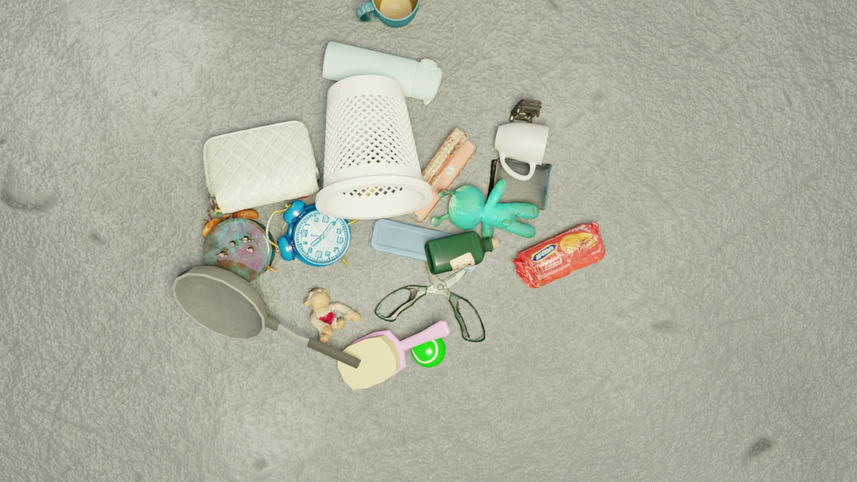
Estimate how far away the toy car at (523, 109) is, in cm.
111.0
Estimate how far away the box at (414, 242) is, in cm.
116.2
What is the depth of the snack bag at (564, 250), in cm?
115.4
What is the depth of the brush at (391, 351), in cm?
112.8
